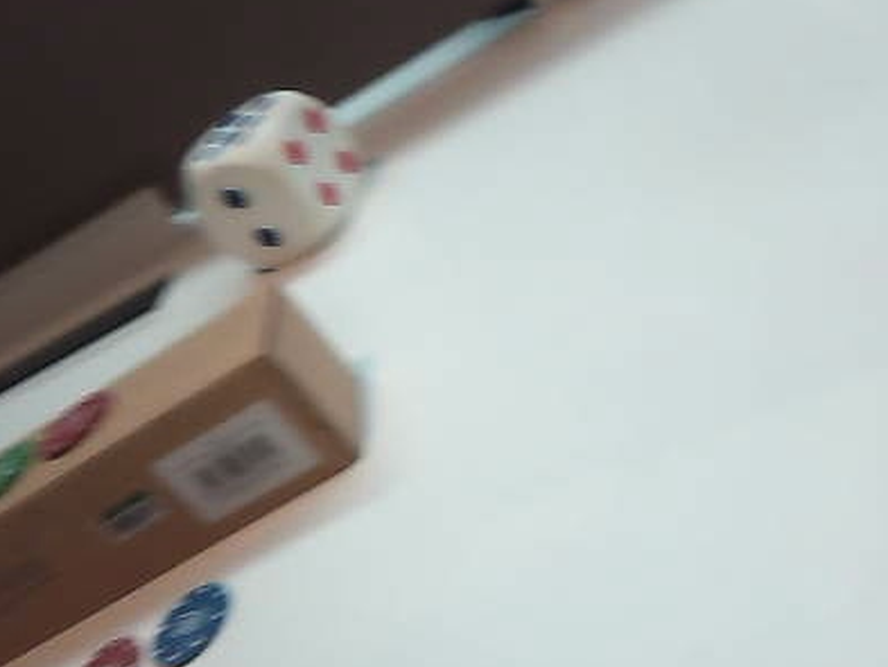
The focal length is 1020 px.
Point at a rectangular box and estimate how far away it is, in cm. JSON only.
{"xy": [240, 414], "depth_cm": 42.1}
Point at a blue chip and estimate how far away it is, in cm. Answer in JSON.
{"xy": [190, 627], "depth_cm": 41.8}
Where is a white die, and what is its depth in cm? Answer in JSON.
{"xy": [272, 175], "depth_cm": 60.8}
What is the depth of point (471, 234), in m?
0.53
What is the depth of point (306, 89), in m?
0.76
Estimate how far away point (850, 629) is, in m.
0.25
